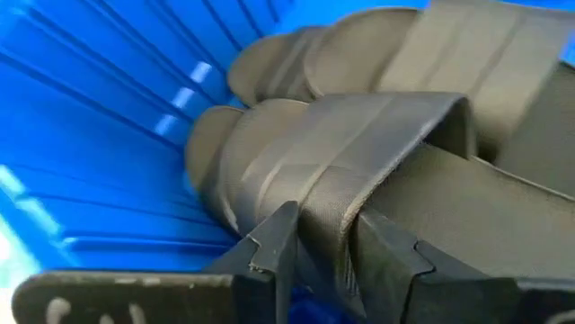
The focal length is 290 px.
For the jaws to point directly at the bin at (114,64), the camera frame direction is up.
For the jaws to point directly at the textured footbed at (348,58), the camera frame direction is up.
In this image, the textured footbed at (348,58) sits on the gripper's right.
